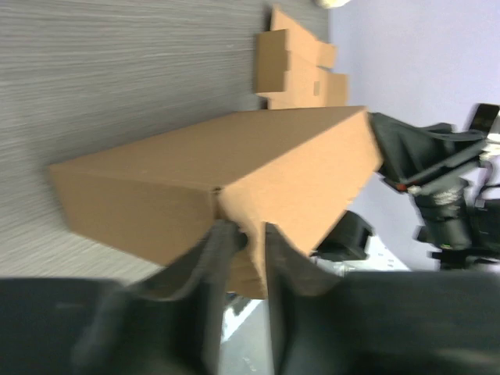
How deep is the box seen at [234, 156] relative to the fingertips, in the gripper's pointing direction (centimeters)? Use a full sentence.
Measured along the approach axis, the fingertips are short of the box seen at [234, 156] by 5.8 cm.
